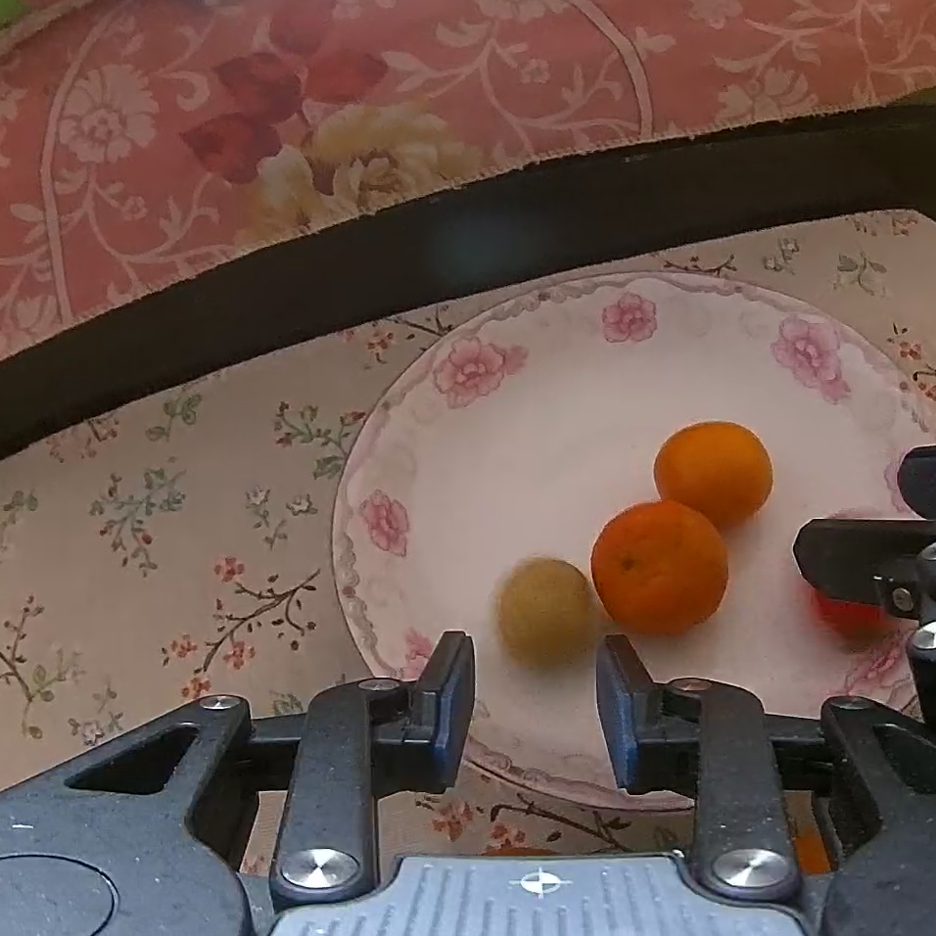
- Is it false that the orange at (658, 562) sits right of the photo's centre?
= no
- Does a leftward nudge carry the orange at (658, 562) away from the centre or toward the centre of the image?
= toward the centre
